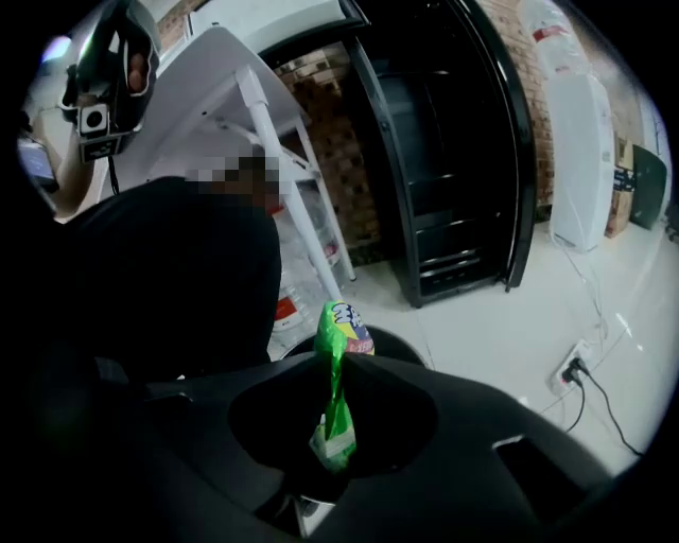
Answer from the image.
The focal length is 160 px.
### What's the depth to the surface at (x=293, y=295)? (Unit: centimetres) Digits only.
41.4

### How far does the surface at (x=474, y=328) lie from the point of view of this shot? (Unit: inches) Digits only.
14.3

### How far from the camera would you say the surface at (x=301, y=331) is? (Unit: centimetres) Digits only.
45.7

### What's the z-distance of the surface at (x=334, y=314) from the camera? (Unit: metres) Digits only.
0.126

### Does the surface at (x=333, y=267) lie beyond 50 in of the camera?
no

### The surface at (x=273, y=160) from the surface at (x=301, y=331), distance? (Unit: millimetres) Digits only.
436

